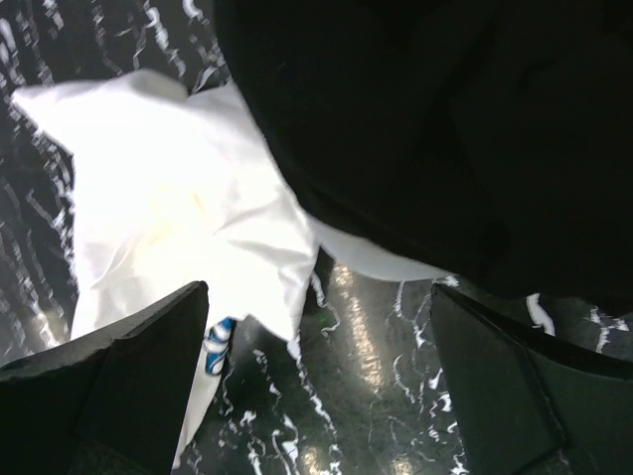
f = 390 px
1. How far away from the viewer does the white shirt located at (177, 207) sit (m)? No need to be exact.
0.25 m
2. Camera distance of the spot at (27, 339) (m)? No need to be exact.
0.47 m
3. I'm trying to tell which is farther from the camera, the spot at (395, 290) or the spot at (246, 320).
The spot at (246, 320)
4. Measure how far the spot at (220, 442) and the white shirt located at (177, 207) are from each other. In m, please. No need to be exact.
0.26 m
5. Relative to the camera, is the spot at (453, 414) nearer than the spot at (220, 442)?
Yes
